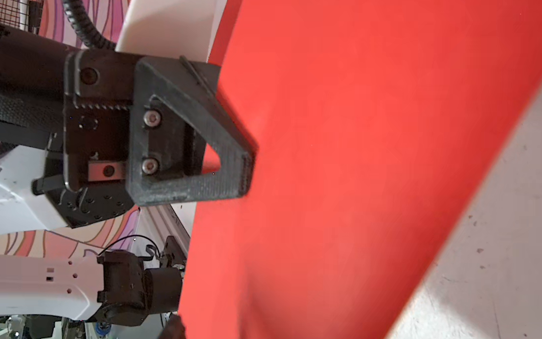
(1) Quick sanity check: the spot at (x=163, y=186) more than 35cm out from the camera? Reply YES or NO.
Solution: NO.
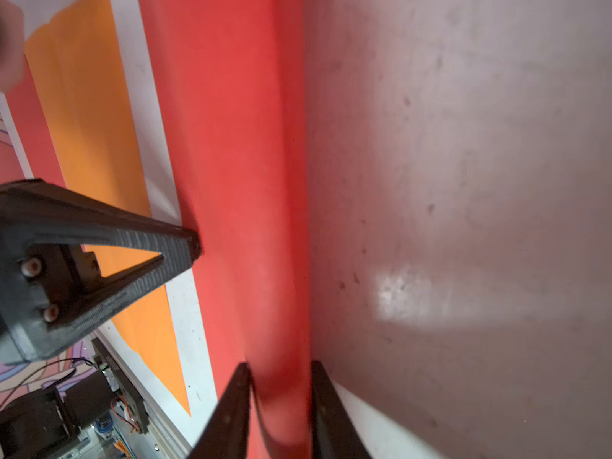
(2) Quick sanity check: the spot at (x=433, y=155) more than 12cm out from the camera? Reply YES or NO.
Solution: NO.
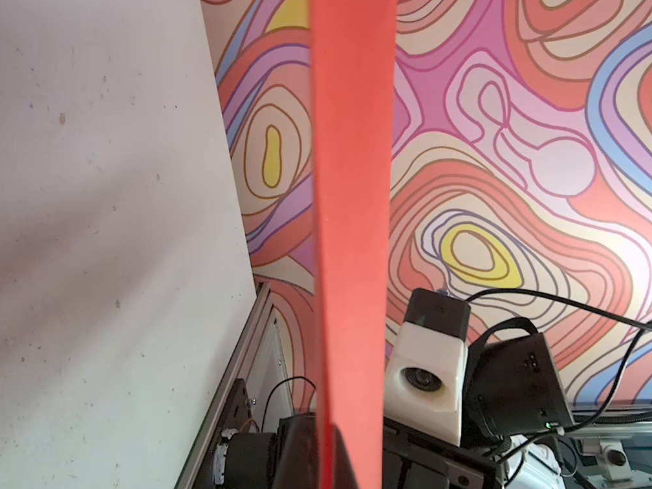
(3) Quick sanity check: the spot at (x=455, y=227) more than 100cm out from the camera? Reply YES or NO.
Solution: NO.
